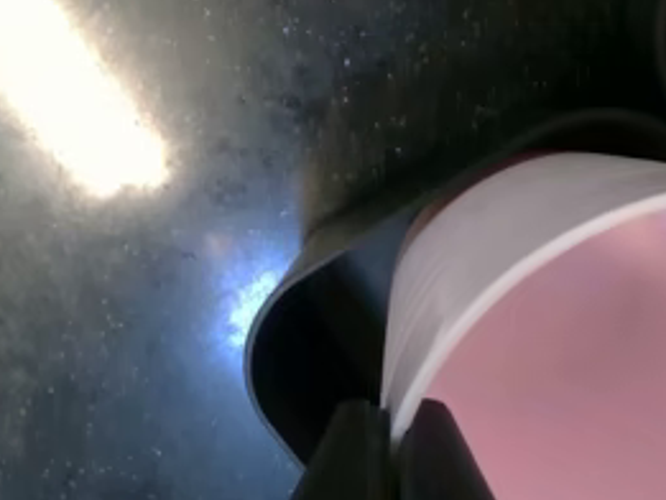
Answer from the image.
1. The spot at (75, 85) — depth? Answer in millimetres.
The spot at (75, 85) sits about 180 millimetres away.
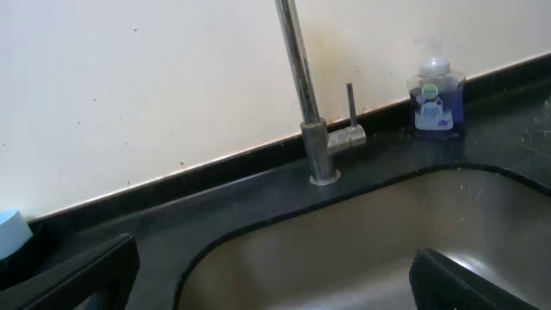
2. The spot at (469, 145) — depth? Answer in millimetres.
The spot at (469, 145) sits about 387 millimetres away.
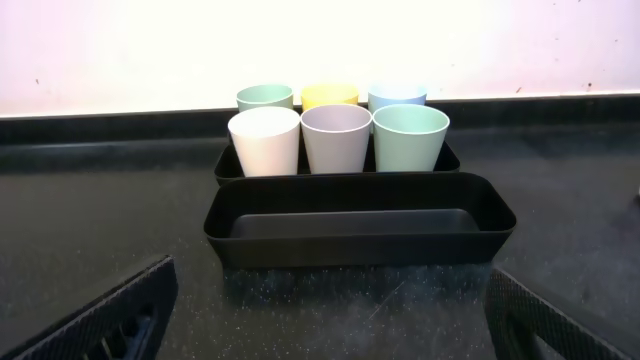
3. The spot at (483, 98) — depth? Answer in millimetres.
The spot at (483, 98) sits about 529 millimetres away.
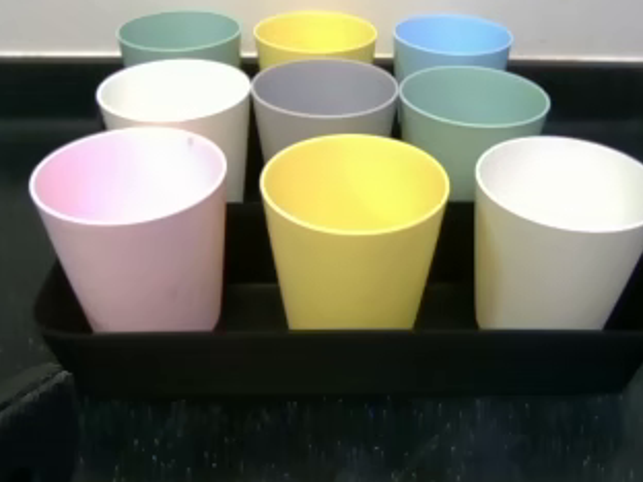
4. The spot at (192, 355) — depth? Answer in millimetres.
The spot at (192, 355) sits about 283 millimetres away.
